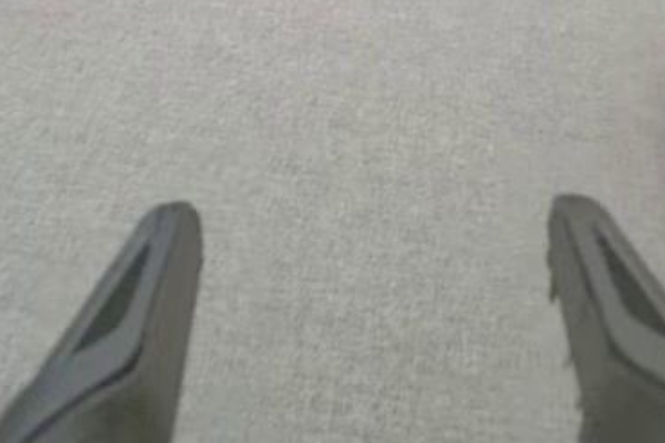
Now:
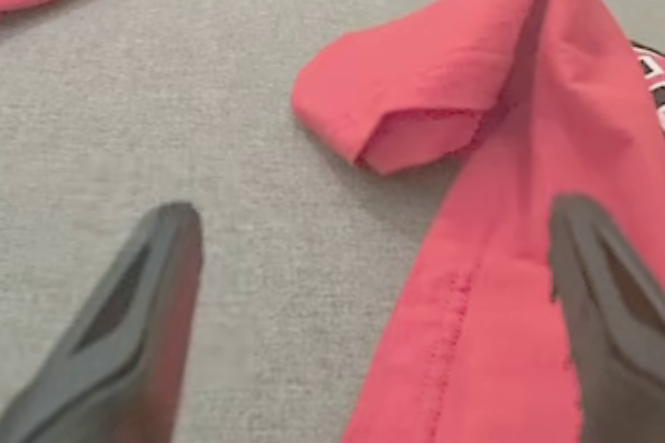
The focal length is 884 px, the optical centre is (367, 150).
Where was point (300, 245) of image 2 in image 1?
[539, 169]
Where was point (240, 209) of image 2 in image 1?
[481, 129]
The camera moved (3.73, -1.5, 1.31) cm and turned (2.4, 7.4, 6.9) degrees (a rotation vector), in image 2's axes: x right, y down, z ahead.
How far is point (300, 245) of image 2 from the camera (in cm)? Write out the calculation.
Match in image 1: (539, 169)
Lens distortion: small
With the camera's turn undone = (539, 169) rotated by (-2.4, -7.4, -6.9) degrees = (426, 192)
Parallax in x = 426 − 300 = 126 px
Pixels from centre = 426 − 367 = 59 px
Depth = (focal length × move right − pixels from centre × move ahead) / parallax = (884 × 3.73 − 59 × 1.31) / 126 = (3297.32 − 77.29) / 126 = 3220.03 / 126 = 25.6 cm
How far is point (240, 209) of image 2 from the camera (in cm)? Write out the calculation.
Match in image 1: (481, 129)
Lens distortion: small
With the camera's turn undone = (481, 129) rotated by (-2.4, -7.4, -6.9) degrees = (365, 159)
Parallax in x = 365 − 240 = 125 px
Pixels from centre = 365 − 367 = -2 px
Depth = (focal length × move right − pixels from centre × move ahead) / parallax = (884 × 3.73 − (-2) × 1.31) / 125 = (3297.32 − (-2.62)) / 125 = 3299.94 / 125 = 26.4 cm
